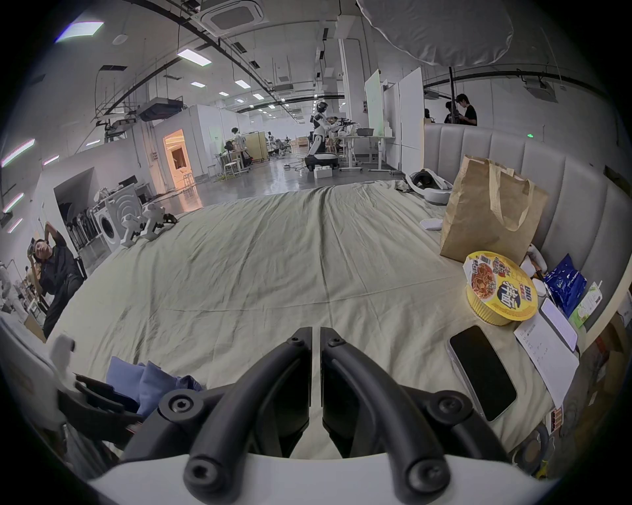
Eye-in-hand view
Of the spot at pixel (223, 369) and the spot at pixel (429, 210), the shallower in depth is the spot at pixel (223, 369).
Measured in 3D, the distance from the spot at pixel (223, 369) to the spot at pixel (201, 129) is seven hundred fifty-three centimetres.
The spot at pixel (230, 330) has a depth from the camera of thirty centimetres.
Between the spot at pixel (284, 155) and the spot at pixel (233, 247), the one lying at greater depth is the spot at pixel (284, 155).
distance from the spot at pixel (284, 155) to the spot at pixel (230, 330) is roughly six hundred eighty-five centimetres
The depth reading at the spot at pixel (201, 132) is four hundred eighty-eight centimetres.
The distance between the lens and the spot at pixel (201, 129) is four hundred eighty-four centimetres.
